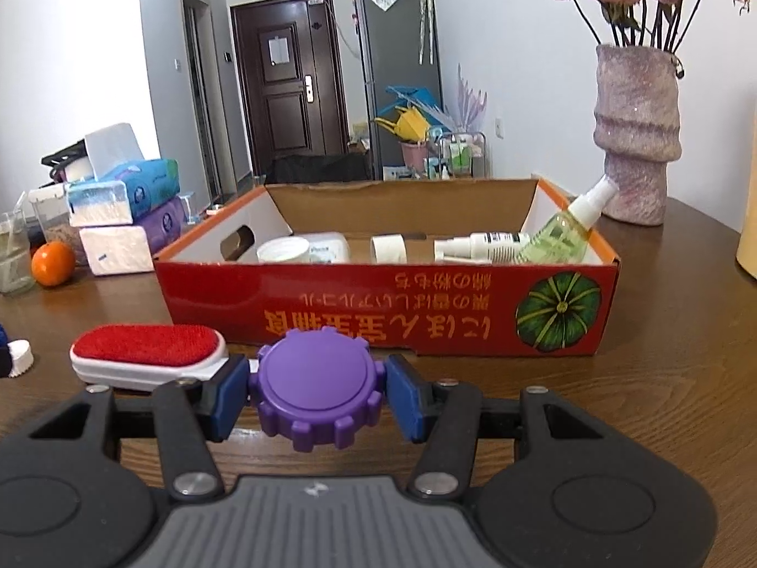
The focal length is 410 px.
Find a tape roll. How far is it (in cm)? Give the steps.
Location: (388, 250)
Edge pixels: (371, 250), (405, 248)
Size in pixels = √((405 − 371)² + (250 − 248)²) = 34 px
True size ≈ 2.9 cm
Distance from the camera = focal length × true size / size in pixels = 410 × 2.9 / 34 = 35.0 cm
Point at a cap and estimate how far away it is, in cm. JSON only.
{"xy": [587, 208], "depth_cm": 24.5}
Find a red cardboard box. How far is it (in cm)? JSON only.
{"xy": [425, 307], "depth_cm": 25.1}
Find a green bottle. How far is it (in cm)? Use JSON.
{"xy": [563, 242], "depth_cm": 25.8}
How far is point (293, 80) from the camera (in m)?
4.37
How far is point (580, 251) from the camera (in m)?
0.25
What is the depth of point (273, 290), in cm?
27.5
